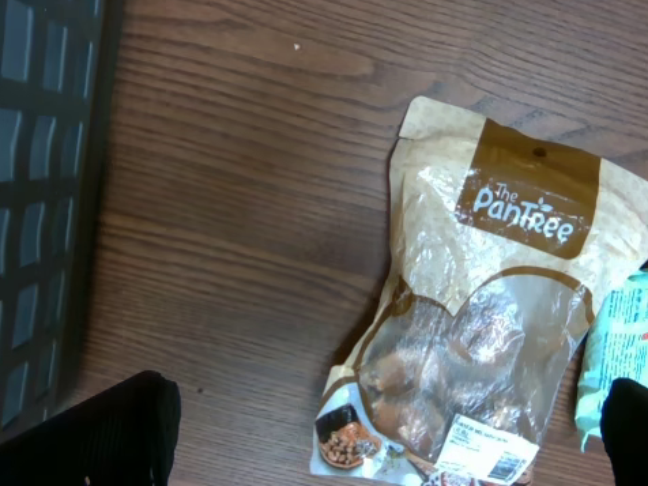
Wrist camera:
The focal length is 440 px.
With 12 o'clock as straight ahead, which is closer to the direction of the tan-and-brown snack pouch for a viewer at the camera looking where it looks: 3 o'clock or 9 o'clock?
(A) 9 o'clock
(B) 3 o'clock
B
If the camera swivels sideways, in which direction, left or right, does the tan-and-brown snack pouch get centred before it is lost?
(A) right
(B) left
A
